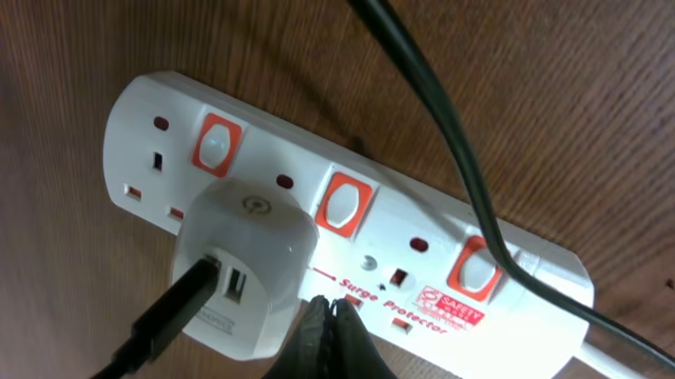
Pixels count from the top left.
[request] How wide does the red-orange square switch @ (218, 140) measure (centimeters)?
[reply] 1.6 cm
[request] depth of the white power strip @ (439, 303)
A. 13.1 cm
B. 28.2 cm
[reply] A. 13.1 cm
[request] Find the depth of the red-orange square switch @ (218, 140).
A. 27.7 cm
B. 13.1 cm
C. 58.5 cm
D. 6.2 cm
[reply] B. 13.1 cm
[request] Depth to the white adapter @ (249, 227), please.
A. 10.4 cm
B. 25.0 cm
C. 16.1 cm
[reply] A. 10.4 cm
